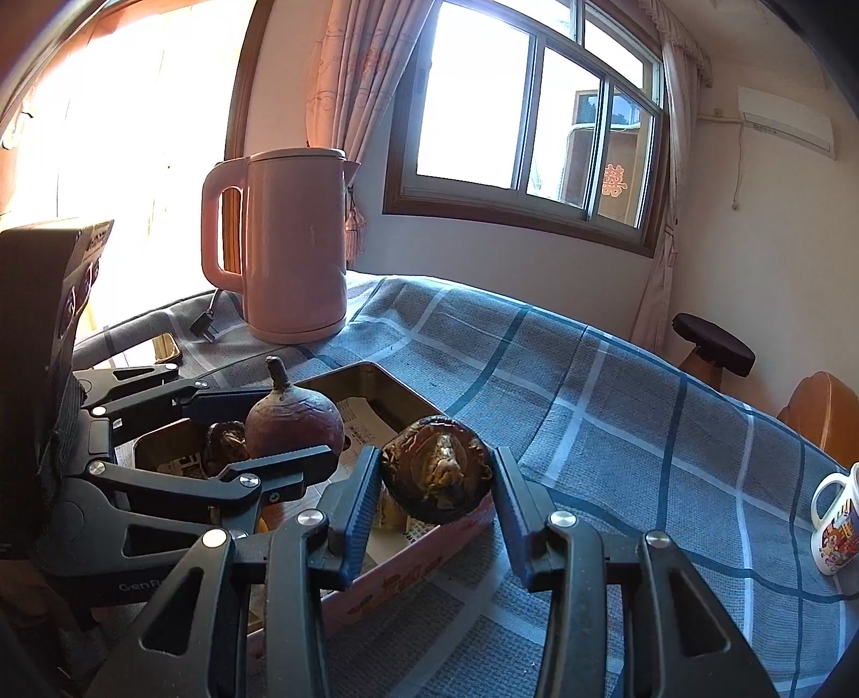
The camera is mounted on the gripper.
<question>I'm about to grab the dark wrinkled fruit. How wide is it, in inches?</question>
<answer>1.5</answer>
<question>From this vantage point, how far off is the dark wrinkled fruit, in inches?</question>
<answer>4.0</answer>
